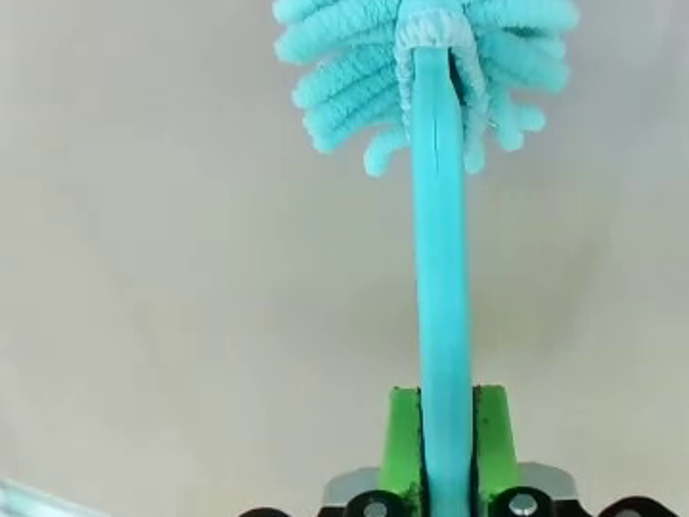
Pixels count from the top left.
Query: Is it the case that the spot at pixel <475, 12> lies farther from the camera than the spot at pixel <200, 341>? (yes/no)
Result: no
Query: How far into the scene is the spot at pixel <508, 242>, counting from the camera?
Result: ~0.283 meters
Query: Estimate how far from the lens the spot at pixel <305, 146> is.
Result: ~0.289 meters
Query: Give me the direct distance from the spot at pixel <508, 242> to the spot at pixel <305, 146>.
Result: ~0.094 meters
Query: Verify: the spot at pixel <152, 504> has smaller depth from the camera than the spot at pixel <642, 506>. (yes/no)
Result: no
